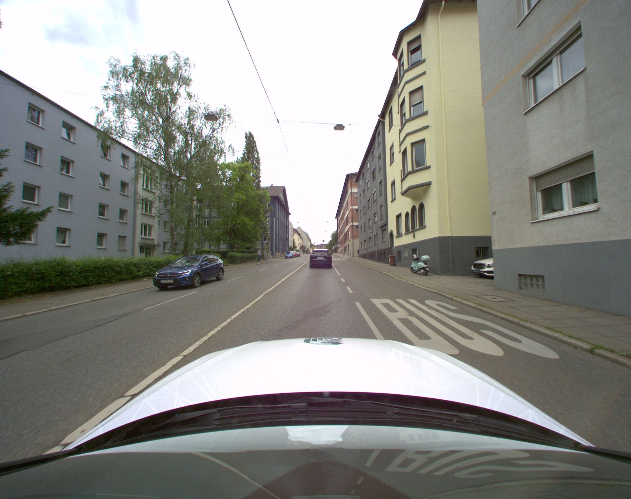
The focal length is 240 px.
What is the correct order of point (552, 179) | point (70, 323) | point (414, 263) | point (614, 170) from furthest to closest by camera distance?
point (414, 263) > point (552, 179) > point (70, 323) > point (614, 170)

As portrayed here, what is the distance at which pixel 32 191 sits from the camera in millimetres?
16492

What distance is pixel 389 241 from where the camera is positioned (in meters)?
22.6

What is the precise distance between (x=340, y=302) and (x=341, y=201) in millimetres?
72460

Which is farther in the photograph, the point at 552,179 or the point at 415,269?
the point at 415,269

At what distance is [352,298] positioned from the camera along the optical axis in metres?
7.44

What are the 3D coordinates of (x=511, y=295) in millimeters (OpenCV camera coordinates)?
(5924, 1445, 7310)

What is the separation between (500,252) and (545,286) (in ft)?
6.18

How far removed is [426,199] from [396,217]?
6.06 metres

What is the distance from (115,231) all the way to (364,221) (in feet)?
98.6

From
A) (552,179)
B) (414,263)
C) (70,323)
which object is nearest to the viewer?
(70,323)

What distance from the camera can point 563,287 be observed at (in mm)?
6133

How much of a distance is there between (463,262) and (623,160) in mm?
8455

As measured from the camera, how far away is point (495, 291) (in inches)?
318

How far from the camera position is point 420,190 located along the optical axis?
48.2 ft

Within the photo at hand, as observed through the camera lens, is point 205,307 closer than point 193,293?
Yes

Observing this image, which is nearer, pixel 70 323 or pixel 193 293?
pixel 70 323

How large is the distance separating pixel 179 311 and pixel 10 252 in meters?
18.2

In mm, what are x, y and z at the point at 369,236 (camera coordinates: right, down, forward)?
(6842, -1520, 32408)

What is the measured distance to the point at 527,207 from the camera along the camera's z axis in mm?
7181

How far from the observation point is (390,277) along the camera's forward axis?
536 inches

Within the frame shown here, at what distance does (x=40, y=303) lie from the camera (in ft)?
25.9

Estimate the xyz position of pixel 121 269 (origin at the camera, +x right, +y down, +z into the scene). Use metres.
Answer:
(-10.25, 1.11, 12.20)
